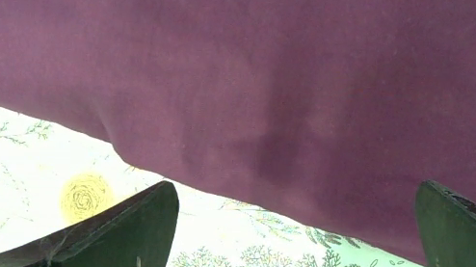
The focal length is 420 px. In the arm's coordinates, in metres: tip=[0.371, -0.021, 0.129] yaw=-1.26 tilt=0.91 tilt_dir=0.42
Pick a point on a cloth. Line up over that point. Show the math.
Cloth: at (315, 55)
Spot straight below the gripper: (322, 171)
Offset right in the image: about -0.002 m
Offset up in the image: about 0.069 m
Image right, in the arm's axes = (cos(yaw), sin(yaw)) = (cos(-1.26), sin(-1.26)) = (0.306, -0.952)
Image up, in the arm's axes = (-sin(yaw), cos(yaw)) = (0.952, 0.306)
Move = offset right * image right + offset up * image up = -0.002 * (0.306, -0.952) + 0.069 * (0.952, 0.306) = (0.065, 0.023) m
Goal = tip + move = (0.371, -0.021) + (0.065, 0.023) = (0.436, 0.002) m
Length of the move = sqrt(0.065^2 + 0.023^2) = 0.069 m
Lined up to begin with (within 0.02 m)? 0.069 >= 0.02, so no
